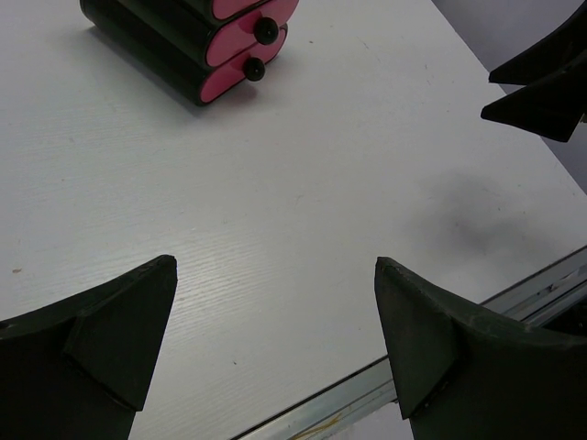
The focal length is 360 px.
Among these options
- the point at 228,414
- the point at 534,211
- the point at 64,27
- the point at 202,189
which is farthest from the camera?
the point at 534,211

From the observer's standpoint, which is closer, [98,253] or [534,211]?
[98,253]

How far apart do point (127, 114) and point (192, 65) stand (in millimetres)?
99

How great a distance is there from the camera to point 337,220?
1.493 feet

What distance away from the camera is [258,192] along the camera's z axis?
1.436 ft

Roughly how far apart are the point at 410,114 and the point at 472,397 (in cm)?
59.2

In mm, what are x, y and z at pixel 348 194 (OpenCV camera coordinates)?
(83, -38, 479)

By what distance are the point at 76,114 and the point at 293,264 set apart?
303 millimetres

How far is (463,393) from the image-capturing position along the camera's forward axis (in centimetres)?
7.3

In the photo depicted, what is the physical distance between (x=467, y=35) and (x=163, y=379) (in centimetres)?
92.8

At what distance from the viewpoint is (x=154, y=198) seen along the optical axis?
0.394 m

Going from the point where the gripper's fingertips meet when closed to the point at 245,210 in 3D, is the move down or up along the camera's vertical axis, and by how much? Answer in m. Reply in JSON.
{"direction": "up", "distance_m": 0.032}

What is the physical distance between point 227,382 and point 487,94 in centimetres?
70.2

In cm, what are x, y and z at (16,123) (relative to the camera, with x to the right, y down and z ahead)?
(-29.1, -10.8, 38.4)

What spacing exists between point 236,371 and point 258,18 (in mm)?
388

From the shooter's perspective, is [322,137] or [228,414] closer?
[228,414]

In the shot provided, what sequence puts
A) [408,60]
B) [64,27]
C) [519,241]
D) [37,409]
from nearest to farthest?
[37,409] < [64,27] < [519,241] < [408,60]

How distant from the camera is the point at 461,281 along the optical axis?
472 mm

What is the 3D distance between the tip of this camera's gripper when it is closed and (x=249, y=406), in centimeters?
24.0

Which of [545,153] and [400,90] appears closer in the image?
[400,90]

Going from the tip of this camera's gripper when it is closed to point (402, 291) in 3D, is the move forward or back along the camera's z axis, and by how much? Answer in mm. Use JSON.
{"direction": "back", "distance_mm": 37}

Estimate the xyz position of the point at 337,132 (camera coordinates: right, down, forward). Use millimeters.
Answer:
(75, -133, 525)

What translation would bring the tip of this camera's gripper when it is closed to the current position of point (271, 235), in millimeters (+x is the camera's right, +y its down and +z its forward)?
(-12, -3, 268)

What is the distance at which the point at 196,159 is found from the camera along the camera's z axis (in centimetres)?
43.2

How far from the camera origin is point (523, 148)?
0.652 metres

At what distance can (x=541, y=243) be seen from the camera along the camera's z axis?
55.4 centimetres

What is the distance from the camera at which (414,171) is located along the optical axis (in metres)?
0.536
